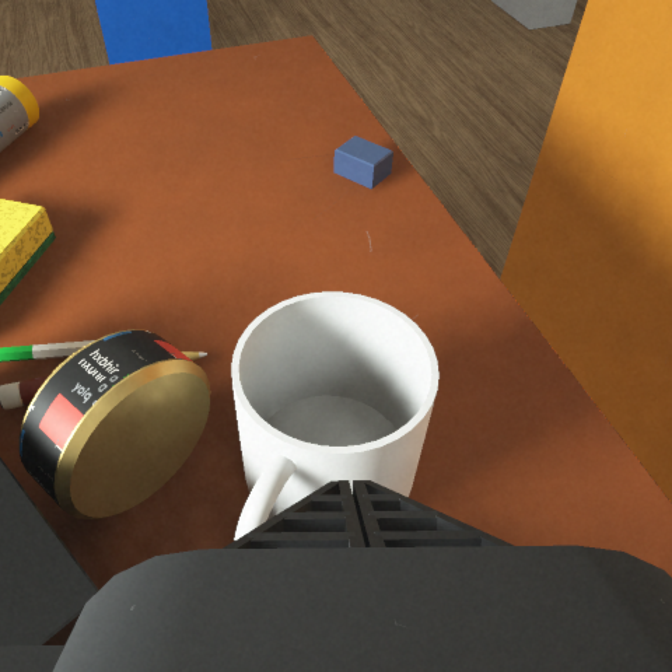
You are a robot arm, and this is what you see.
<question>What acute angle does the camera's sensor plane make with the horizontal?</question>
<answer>42°</answer>
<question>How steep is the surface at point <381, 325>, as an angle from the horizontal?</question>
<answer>90°</answer>
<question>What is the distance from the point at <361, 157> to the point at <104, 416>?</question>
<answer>0.303 metres</answer>
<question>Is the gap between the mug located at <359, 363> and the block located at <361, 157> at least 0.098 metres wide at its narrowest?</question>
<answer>yes</answer>
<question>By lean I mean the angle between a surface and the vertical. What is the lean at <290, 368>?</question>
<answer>0°</answer>
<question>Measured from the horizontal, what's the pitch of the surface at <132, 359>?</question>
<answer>17°</answer>
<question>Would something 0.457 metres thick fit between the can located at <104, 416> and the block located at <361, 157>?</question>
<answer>no</answer>
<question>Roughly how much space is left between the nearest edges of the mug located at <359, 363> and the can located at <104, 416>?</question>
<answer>0.016 metres</answer>
